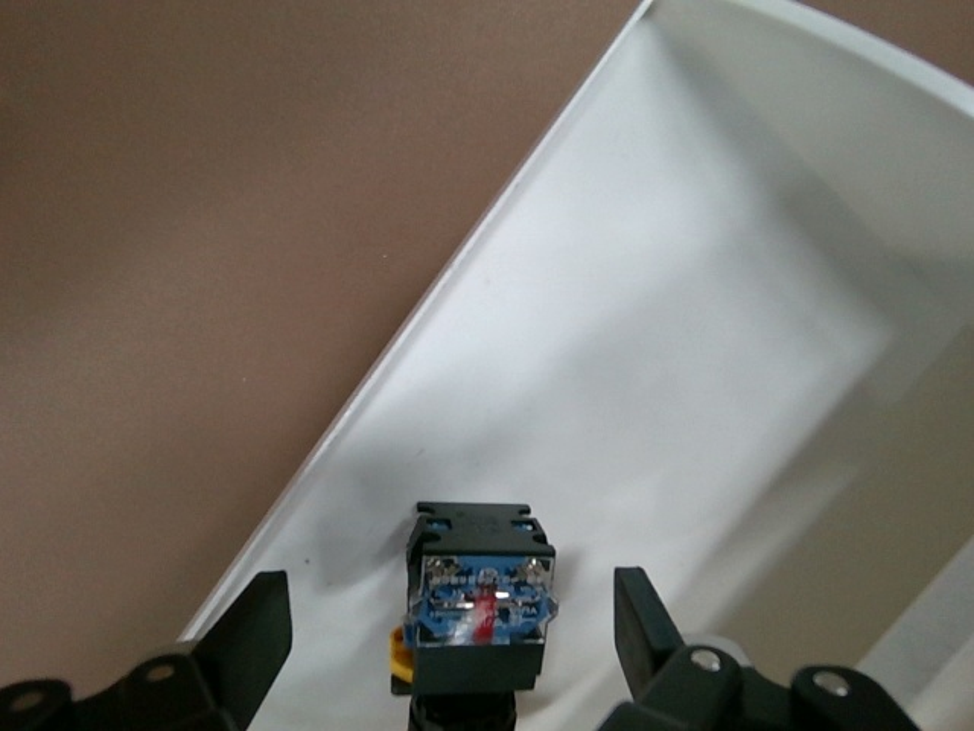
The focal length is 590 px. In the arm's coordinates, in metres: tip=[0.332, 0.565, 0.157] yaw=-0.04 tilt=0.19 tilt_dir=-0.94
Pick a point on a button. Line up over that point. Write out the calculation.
Button: pixel (478, 587)
Spot straight below the gripper: (451, 582)
Error right in the picture ≈ 0.006 m
Error up in the picture ≈ 0.009 m
Picture right, in the arm's axes = (cos(yaw), sin(yaw)) = (cos(-0.04), sin(-0.04)) = (0.999, -0.040)
Picture up, in the arm's axes = (-sin(yaw), cos(yaw)) = (0.040, 0.999)
Move = error right × picture right + error up × picture up = 0.006 × (0.999, -0.040) + 0.009 × (0.040, 0.999) = (0.006, 0.009) m
New position = tip + move = (0.332, 0.565) + (0.006, 0.009) = (0.338, 0.574) m
Distance to move = √(0.006² + 0.009²) = 0.011 m
Lined up to begin with (within 0.02 m)? 0.011 < 0.02, so yes
